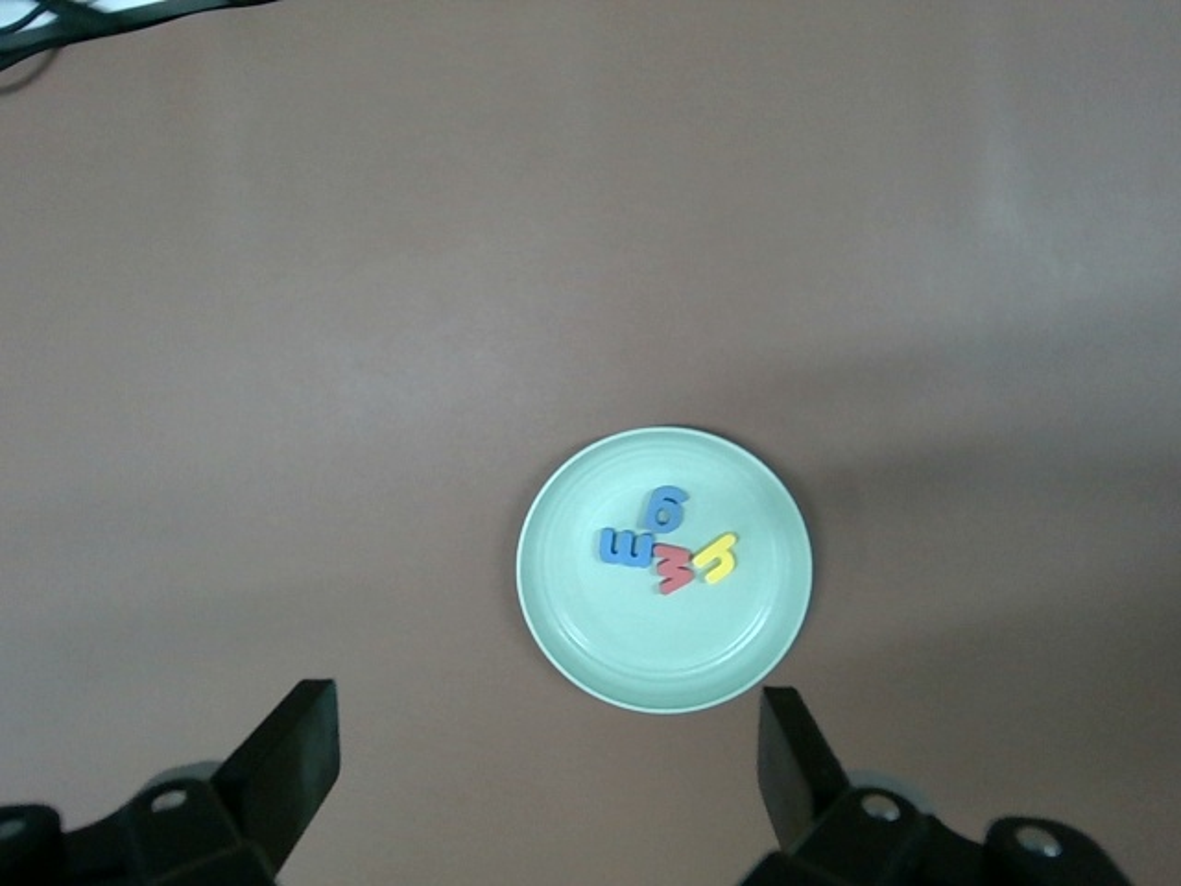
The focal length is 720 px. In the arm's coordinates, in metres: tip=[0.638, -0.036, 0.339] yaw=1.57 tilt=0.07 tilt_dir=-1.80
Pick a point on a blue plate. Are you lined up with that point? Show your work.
Blue plate: at (667, 554)
Where the gripper would land: (615, 503)
Error right in the picture ~ 0.035 m
Error up in the picture ~ -0.036 m
Picture right, in the arm's axes = (cos(yaw), sin(yaw)) = (cos(1.57), sin(1.57)) = (0.001, 1.000)
Picture up, in the arm's axes = (-sin(yaw), cos(yaw)) = (-1.000, 0.001)
Move = error right * picture right + error up * picture up = 0.035 * (0.001, 1.000) + (-0.036) * (-1.000, 0.001) = (0.036, 0.035) m
Goal = tip + move = (0.638, -0.036) + (0.036, 0.035) = (0.674, -0.001) m
Length of the move = sqrt(0.036**2 + 0.035**2) = 0.050 m
Lined up (within 0.02 m)? 0.050 >= 0.02, so no
